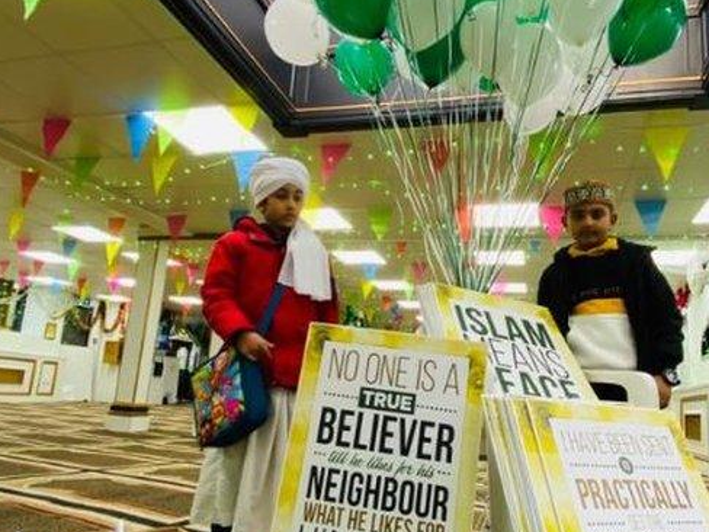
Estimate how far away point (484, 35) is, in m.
1.32
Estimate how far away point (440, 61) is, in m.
1.38
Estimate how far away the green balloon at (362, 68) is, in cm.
170.7
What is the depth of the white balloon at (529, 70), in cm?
133.3
